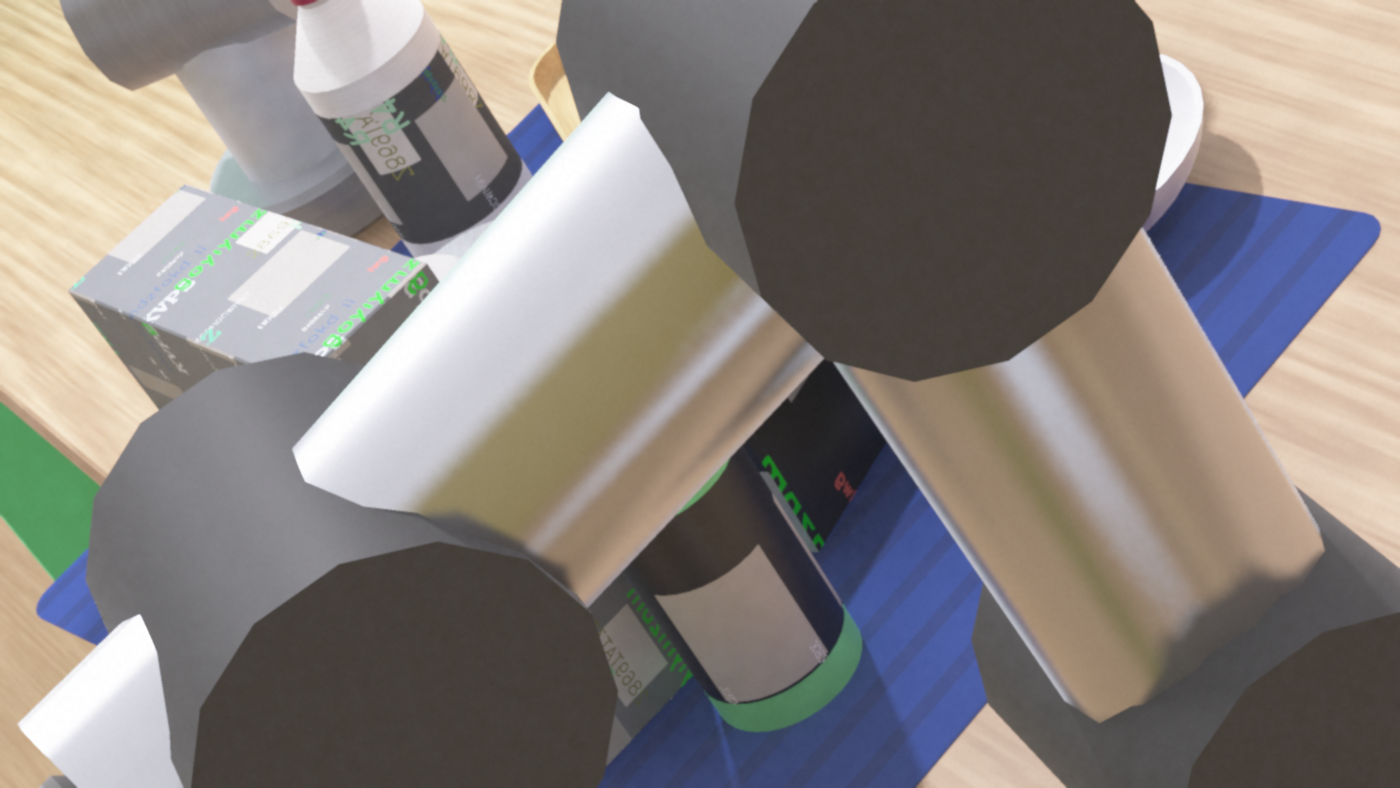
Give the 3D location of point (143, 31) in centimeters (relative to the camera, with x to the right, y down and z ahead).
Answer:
(-26.2, -17.1, 151.7)

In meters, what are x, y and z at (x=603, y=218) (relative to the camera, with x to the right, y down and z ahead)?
(-0.021, -0.039, 0.716)

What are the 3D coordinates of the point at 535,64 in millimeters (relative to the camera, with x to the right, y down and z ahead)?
(-81, -162, 1582)

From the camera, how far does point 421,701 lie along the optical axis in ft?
2.42

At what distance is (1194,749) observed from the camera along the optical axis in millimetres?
781

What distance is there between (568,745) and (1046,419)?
13.6cm

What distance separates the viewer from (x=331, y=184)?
5.109ft

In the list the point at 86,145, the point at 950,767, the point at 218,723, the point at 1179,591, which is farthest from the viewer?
the point at 86,145

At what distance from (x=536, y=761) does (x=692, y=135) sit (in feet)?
0.53

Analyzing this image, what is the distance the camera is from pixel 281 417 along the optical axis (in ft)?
2.57

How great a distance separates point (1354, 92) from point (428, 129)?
1.411ft

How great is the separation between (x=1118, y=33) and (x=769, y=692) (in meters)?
0.49

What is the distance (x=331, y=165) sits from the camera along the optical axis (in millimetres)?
1566

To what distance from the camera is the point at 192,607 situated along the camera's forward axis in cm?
74.2

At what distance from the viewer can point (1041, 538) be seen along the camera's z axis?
0.77 metres

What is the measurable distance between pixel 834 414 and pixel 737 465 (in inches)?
4.84

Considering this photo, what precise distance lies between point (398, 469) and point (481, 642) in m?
0.04

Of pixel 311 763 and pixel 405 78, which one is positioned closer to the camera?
pixel 311 763

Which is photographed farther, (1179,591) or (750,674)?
(750,674)

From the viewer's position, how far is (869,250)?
686mm

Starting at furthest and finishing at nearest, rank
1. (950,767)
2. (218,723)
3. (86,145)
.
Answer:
(86,145), (950,767), (218,723)

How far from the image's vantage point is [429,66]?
146.1 cm

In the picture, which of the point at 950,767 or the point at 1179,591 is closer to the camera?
the point at 1179,591
